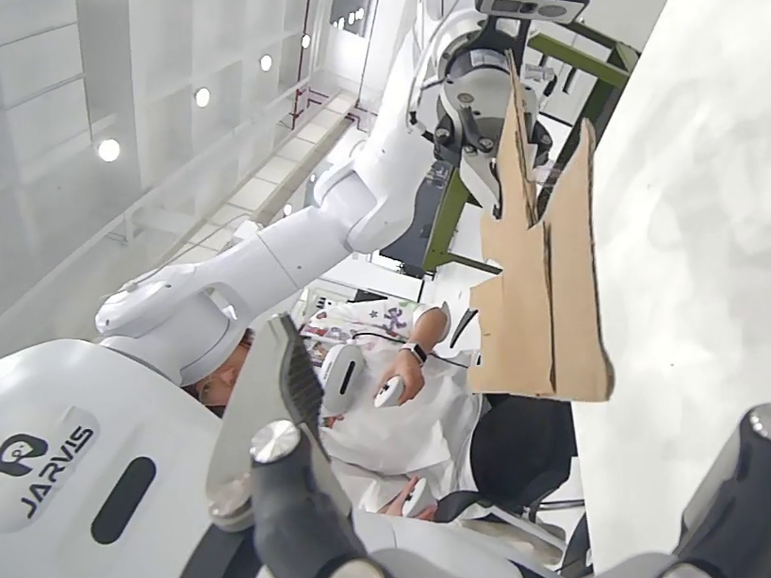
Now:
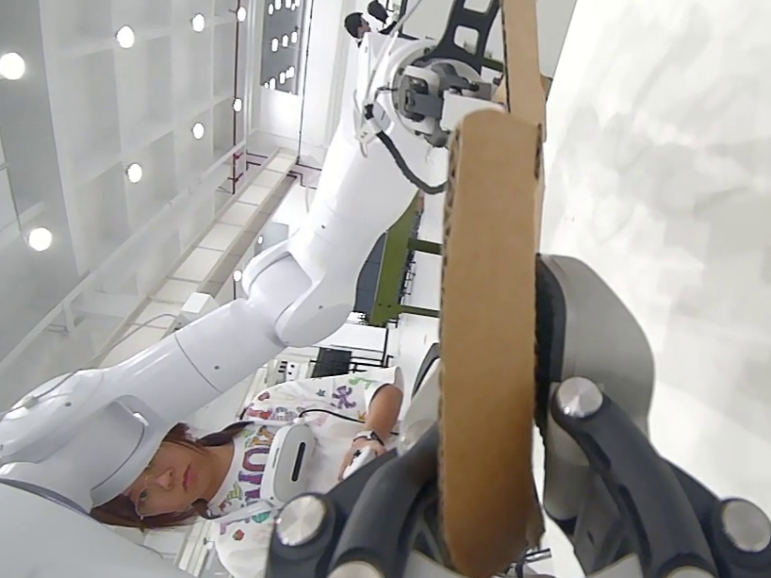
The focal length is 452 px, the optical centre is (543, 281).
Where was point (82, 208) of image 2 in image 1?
[151, 125]
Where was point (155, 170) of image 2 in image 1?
[221, 96]
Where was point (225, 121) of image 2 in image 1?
[292, 56]
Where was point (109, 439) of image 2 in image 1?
[200, 325]
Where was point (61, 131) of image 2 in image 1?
[138, 47]
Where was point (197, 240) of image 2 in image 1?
[254, 169]
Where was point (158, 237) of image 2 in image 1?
[219, 161]
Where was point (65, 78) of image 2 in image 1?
out of view
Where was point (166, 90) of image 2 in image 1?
[239, 18]
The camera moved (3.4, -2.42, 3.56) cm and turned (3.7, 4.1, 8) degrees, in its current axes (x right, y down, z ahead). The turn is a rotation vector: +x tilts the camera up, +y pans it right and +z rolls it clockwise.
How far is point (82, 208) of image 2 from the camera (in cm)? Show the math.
In image 1: (151, 125)
Lens distortion: too large to triangulate
Depth: about 422.2 cm
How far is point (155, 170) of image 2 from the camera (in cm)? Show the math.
In image 1: (221, 96)
Lens distortion: too large to triangulate
Depth: about 512.1 cm
